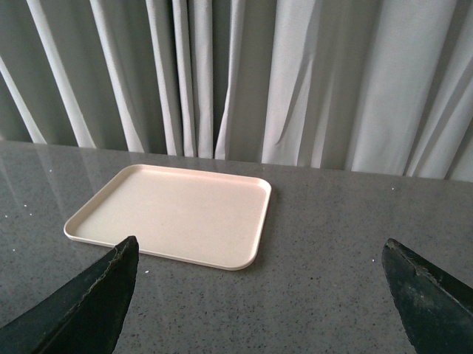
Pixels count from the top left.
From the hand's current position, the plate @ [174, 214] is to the left.
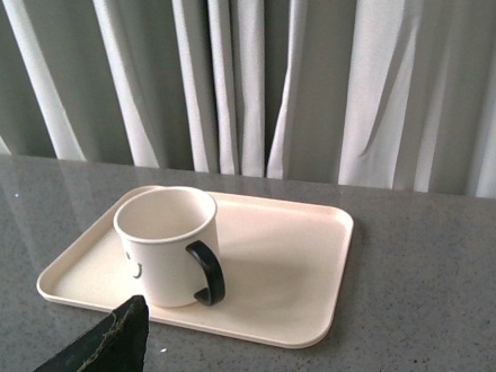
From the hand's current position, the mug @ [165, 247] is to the left.
